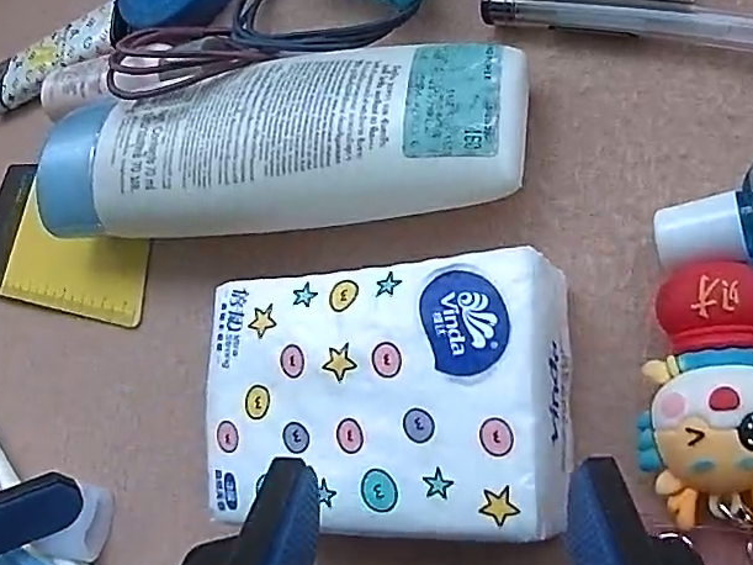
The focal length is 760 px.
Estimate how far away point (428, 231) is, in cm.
16.4
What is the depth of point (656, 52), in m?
0.15
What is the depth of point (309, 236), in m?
0.18
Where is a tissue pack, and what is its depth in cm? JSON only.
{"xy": [394, 396], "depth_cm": 13.1}
